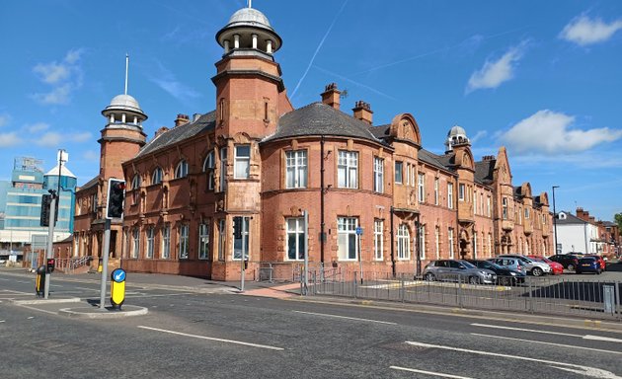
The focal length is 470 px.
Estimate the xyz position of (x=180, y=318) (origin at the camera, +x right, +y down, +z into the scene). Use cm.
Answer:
(-355, 350, 1265)

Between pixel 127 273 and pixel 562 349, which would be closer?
pixel 562 349

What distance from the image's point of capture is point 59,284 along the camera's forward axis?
25938 mm

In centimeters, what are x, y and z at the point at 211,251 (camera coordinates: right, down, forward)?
(-649, 404, 3052)

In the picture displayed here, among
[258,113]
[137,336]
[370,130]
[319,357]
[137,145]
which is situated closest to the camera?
[319,357]

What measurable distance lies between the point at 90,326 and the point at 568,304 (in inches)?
558

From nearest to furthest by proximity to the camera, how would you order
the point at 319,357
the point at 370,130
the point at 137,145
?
the point at 319,357 → the point at 370,130 → the point at 137,145

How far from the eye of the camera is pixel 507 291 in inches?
743

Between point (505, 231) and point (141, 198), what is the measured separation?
1545 inches

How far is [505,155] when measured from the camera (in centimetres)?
5422

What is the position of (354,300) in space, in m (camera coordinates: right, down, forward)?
(1.69, 4.27, 17.91)

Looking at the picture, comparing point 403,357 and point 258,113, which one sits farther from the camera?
point 258,113

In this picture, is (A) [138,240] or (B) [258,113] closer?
(B) [258,113]

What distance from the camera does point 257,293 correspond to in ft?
70.1

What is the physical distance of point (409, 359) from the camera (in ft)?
25.8

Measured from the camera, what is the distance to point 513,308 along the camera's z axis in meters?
15.2

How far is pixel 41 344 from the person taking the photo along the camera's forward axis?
8.95 meters

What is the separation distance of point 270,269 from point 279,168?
6239 millimetres

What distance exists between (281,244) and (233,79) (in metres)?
11.0

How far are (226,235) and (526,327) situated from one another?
1960cm

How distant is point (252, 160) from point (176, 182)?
32.9 ft

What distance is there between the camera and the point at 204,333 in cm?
1030

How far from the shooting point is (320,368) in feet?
23.6
